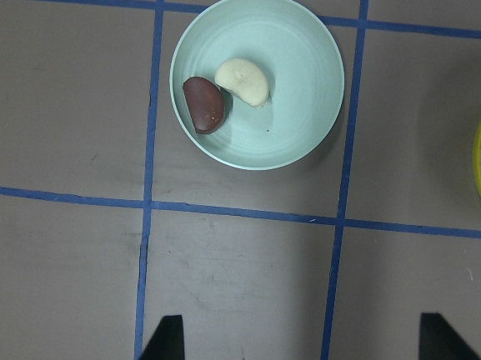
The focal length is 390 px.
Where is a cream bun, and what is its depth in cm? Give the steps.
Location: (243, 81)
Edge pixels: (219, 66), (268, 94)
Apparent size = √((268 - 219)² + (94 - 66)²) = 56 px
True size ≈ 6.3 cm
Depth = focal length · true size / apparent size = 390 · 6.3 / 56 = 43.9 cm
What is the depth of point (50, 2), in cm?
46.3
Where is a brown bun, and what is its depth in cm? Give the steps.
Location: (205, 105)
Edge pixels: (198, 77), (214, 131)
Apparent size = √((214 - 198)² + (131 - 77)²) = 56 px
True size ≈ 6.3 cm
Depth = focal length · true size / apparent size = 390 · 6.3 / 56 = 43.9 cm
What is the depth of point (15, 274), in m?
0.496
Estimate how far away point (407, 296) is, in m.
0.487
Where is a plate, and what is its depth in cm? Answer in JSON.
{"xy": [300, 91], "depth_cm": 46.5}
